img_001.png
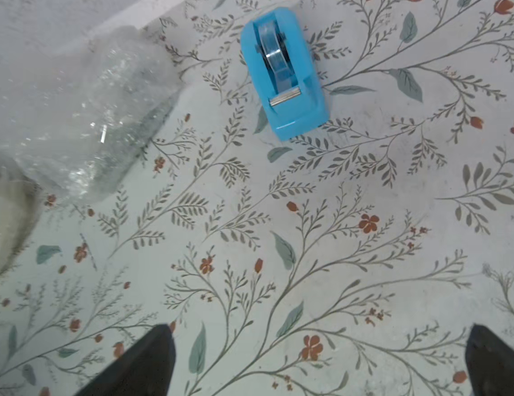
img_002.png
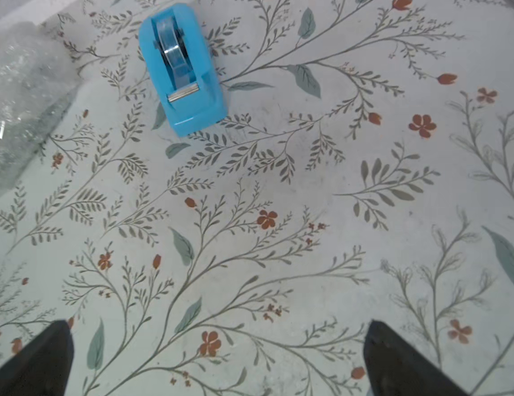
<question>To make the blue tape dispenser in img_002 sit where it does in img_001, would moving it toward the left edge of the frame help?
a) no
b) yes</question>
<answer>a</answer>
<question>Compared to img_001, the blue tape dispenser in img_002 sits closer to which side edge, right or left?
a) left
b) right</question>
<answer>a</answer>
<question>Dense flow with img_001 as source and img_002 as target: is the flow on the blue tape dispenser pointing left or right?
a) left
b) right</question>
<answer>a</answer>
